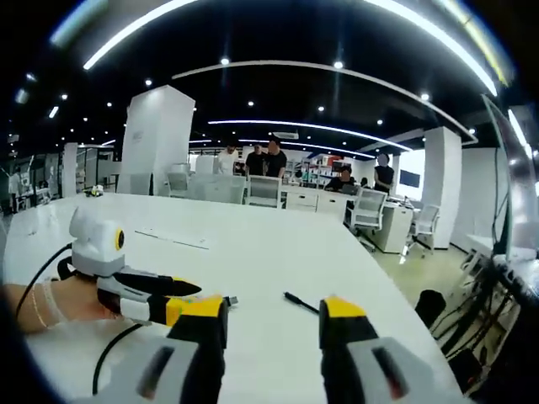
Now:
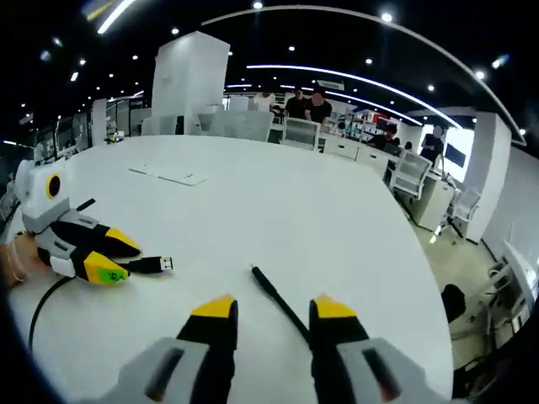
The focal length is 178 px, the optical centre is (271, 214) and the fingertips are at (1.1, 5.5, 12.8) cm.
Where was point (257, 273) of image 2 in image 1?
[289, 296]
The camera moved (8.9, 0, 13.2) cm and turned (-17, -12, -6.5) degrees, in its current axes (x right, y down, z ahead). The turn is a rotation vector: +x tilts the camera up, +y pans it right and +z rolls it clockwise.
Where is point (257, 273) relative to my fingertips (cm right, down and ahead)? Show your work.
In image 1: (289, 296)
Lens distortion: small
With the camera's turn undone = (289, 296) rotated by (17, 12, 6.5) degrees = (319, 243)
Shift in x = 319 − 257 = 62 px
Pixels from centre = 319 − 271 = 48 px
Depth = (focal length × move right − pixels from centre × move ahead) ÷ shift = (178 × 8.9 − 48 × 13.2) ÷ 62 = (1584.2 − 633.6) ÷ 62 = 950.6 ÷ 62 = 15.3 cm
Right of the camera ≈ -1.3 cm
Down from the camera ≈ 5.3 cm
Offset = (right, down, depth) − fingertips = (-1.3, 5.3, 15.3) − (1.1, 5.5, 12.8) = (-2.4, -0.2, 2.5) cm
Between the fingers? no
